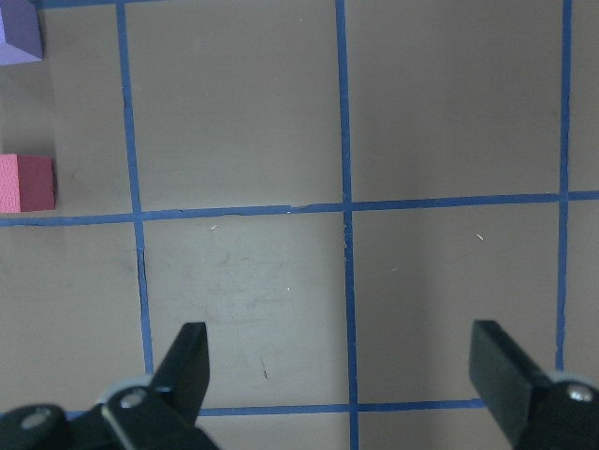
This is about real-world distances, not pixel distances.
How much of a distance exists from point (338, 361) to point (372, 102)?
0.299 meters

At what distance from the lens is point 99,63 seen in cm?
48.6

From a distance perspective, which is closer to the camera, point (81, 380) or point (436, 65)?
point (436, 65)

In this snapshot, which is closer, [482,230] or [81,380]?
[482,230]

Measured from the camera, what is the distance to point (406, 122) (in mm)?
483

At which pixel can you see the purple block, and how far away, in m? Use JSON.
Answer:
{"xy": [19, 33], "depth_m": 0.449}

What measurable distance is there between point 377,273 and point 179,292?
0.760 feet

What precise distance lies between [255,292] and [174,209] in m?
0.132

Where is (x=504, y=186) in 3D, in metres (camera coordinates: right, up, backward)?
(0.219, 0.042, -0.487)

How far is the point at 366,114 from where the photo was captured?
0.483 meters

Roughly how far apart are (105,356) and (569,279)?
54.9 cm

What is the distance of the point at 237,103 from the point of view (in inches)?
19.14

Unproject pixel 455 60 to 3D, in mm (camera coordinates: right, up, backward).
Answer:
(160, 177, -474)

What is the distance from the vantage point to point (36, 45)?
18.77 inches

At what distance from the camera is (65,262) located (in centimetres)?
51.1

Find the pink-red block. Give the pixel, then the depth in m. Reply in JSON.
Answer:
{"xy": [26, 184], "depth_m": 0.457}

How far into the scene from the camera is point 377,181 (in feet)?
1.611

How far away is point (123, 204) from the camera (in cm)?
50.2
